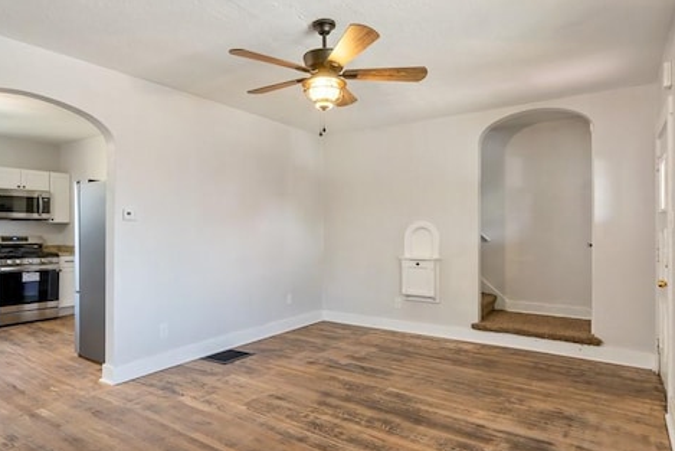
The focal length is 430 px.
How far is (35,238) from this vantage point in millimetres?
6307

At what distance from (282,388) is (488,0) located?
3.04 metres

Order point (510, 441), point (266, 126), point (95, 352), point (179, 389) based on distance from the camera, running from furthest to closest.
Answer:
1. point (266, 126)
2. point (95, 352)
3. point (179, 389)
4. point (510, 441)

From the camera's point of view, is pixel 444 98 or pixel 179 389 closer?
pixel 179 389

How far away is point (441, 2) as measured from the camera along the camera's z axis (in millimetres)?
2547

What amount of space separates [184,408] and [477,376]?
8.02ft

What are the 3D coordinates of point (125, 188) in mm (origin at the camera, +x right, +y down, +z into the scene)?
(-1814, -319, 3522)

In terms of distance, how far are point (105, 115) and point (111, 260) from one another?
1193 millimetres

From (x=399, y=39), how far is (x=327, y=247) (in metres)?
3.51

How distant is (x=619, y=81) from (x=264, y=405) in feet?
13.6

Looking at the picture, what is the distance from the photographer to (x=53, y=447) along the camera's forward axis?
2.36 metres

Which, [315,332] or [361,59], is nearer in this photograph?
[361,59]

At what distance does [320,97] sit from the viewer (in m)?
2.68

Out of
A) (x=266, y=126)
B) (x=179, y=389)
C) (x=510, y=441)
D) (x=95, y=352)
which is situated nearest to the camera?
(x=510, y=441)

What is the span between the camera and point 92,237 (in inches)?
158

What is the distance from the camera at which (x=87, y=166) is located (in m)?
6.23

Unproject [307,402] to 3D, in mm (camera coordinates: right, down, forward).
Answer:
(-232, 1316, 3124)

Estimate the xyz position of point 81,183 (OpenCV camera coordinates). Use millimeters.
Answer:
(-2614, -424, 4162)

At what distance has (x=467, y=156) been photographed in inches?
199

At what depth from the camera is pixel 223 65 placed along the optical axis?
338 cm

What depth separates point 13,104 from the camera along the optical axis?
4.47 metres

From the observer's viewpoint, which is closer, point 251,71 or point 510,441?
point 510,441

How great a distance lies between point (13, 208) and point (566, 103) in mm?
7038
